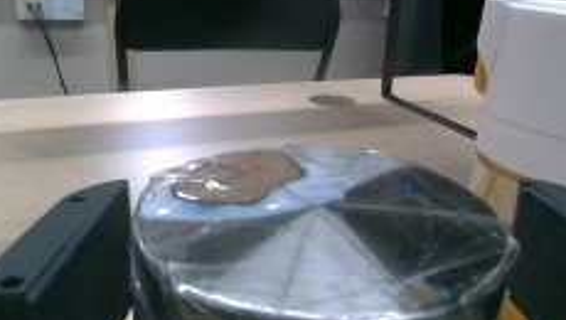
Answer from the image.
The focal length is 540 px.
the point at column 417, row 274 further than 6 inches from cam Nope
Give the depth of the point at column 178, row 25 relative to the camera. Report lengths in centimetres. 96.6
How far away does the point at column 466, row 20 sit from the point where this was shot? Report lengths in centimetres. 159.5
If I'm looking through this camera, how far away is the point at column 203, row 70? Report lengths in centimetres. 156.0
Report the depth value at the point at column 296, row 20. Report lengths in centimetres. 99.9
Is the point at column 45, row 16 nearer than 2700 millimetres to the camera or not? Yep
